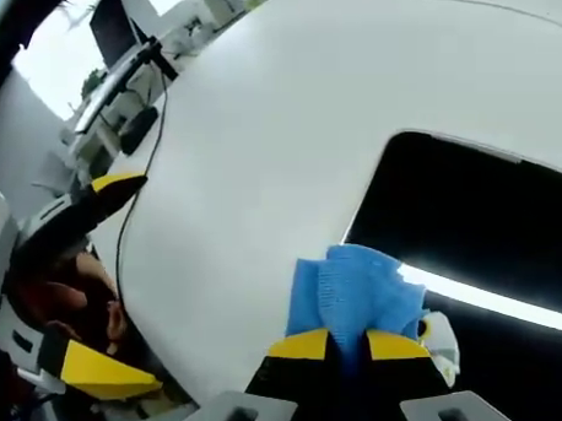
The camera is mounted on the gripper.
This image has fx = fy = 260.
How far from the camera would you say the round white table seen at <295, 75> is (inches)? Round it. 10 in
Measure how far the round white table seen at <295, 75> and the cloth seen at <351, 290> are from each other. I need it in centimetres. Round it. 25 cm
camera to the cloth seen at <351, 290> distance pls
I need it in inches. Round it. 4 in
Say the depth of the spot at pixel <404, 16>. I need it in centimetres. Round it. 25 cm
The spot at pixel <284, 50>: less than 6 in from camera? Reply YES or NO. NO
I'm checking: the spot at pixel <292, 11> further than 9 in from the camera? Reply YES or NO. YES
